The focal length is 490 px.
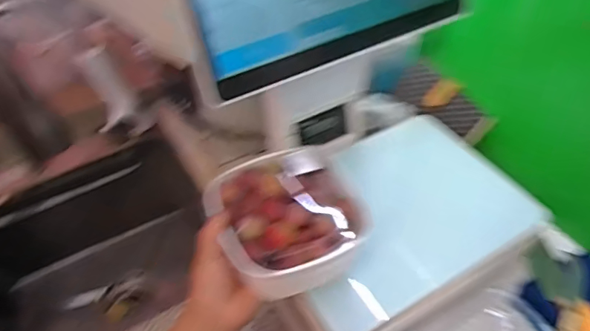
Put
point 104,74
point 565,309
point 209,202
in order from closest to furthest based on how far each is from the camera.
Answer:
point 209,202, point 565,309, point 104,74

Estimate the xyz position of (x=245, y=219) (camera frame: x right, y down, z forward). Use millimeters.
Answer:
(-54, 59, 534)

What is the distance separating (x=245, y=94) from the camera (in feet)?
1.810

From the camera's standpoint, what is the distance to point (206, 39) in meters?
0.499

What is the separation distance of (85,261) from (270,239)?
0.708 meters

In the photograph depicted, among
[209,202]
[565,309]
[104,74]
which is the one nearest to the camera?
[209,202]

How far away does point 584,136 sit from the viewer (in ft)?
2.978

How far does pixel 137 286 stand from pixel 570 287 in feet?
2.563

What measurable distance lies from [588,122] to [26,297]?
113.3 centimetres

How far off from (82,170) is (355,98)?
0.548 meters

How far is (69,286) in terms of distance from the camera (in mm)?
1013

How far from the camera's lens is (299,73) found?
0.594m

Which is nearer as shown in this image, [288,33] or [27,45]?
[288,33]

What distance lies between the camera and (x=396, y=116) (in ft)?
2.788

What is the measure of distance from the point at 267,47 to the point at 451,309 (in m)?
0.418

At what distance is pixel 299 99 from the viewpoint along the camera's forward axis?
712 mm

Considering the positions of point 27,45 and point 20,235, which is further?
point 20,235

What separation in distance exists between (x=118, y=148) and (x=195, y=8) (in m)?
0.557

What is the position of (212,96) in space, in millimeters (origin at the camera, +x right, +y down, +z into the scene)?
(-90, -75, 528)

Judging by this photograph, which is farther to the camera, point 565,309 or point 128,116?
point 128,116

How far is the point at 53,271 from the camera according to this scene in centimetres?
103.0

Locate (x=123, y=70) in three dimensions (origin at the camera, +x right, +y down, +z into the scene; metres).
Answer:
(-0.319, -0.178, 0.904)

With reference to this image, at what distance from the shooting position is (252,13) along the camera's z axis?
519mm
